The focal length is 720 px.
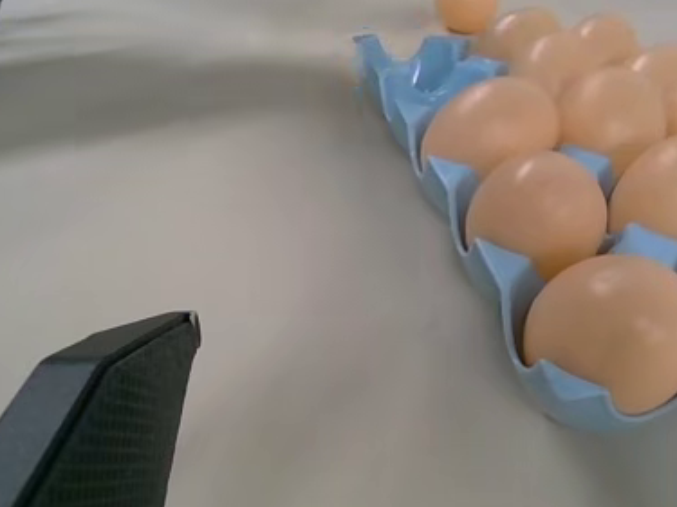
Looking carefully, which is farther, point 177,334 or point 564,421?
point 564,421

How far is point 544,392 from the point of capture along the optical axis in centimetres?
16.7

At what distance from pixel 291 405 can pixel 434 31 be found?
1.071 ft

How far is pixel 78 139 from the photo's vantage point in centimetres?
30.3

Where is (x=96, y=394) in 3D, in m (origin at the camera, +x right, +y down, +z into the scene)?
(-0.024, 0.014, 0.072)

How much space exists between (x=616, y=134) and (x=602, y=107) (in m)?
0.011

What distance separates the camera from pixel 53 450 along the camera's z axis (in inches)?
2.54

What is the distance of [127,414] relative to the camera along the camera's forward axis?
78mm

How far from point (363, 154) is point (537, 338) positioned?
15.4 centimetres

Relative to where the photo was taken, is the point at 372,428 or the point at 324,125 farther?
the point at 324,125

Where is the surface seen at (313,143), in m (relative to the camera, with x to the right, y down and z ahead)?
(-0.010, -0.047, 0.312)

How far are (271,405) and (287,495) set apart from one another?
0.029 metres

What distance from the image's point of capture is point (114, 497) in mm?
74

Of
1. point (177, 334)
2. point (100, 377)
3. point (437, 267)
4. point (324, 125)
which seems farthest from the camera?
point (324, 125)

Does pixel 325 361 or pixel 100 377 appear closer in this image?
pixel 100 377

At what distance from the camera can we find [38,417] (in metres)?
0.069

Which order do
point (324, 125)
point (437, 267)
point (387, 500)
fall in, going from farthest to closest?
point (324, 125)
point (437, 267)
point (387, 500)

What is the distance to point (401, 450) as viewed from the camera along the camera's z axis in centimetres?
17.7

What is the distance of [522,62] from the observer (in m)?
0.292

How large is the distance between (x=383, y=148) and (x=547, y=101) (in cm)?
8.9

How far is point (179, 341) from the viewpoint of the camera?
3.77 inches

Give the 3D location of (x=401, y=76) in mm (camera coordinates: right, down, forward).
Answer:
(27, -75, 303)

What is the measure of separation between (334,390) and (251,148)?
5.60 inches
